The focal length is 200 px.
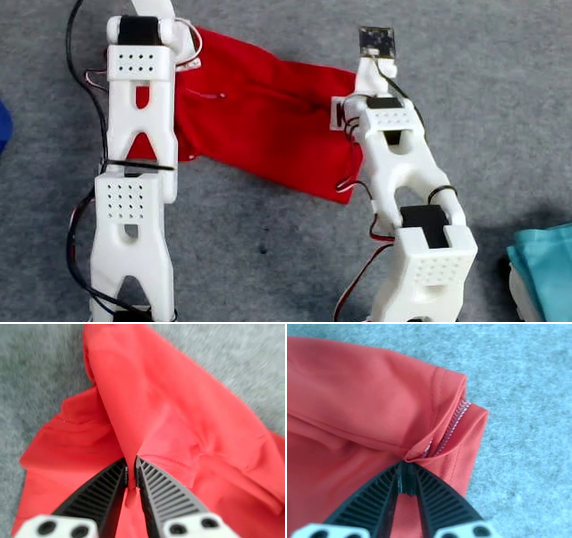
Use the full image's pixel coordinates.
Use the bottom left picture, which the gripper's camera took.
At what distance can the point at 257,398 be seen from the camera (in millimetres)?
191

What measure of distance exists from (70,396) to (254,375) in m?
0.17

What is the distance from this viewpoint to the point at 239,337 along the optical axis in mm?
183

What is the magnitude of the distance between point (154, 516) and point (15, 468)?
146 millimetres

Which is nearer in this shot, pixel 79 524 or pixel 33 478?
pixel 79 524

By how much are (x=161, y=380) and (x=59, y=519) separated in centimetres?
12.9

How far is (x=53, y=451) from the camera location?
6.53 inches

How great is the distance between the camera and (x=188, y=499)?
3.50 inches

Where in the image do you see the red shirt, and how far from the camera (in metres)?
(168, 409), 0.173 metres

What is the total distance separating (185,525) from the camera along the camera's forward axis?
7.2 centimetres

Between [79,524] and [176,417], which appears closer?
[79,524]

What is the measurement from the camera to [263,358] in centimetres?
18.6

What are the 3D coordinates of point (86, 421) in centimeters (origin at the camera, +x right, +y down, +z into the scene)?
(-4.4, -0.6, 16.9)

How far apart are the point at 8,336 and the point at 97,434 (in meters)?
0.11

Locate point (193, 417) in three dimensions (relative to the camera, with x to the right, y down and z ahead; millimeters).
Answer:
(48, -10, 180)

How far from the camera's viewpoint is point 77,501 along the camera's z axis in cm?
8.8

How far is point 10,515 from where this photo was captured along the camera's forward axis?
17.9cm
